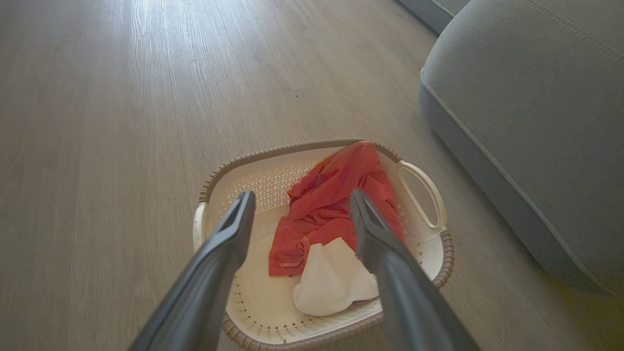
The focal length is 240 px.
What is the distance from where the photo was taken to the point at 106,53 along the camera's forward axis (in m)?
0.584

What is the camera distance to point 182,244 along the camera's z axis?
1.243ft

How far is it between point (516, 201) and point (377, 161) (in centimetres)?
30.1

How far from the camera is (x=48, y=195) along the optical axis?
38.2cm

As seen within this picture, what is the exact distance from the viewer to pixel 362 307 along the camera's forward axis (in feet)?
1.007

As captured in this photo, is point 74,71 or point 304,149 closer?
point 304,149

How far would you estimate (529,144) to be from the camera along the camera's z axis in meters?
0.386

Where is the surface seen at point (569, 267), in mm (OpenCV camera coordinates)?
(444, 170, 382)

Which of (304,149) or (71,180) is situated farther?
(71,180)

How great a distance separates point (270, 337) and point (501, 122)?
500 mm

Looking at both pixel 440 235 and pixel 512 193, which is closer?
pixel 440 235

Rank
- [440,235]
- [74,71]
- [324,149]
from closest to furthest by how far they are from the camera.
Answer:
[440,235] < [324,149] < [74,71]

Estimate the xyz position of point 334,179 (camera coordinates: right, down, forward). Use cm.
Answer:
(3.9, 1.8, 37.8)

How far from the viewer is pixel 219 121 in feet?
1.732

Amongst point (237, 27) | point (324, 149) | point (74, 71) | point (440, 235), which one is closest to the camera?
point (440, 235)

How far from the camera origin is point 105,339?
0.299 meters

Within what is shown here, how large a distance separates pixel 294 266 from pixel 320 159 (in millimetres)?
173

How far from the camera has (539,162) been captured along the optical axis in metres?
0.377

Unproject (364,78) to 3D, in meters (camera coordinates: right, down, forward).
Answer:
(0.166, -0.272, 0.715)

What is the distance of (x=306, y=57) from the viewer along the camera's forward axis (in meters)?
0.723

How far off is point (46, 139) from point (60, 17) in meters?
0.474

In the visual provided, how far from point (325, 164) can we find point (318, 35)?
0.618m

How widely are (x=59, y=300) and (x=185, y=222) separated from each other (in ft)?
0.619
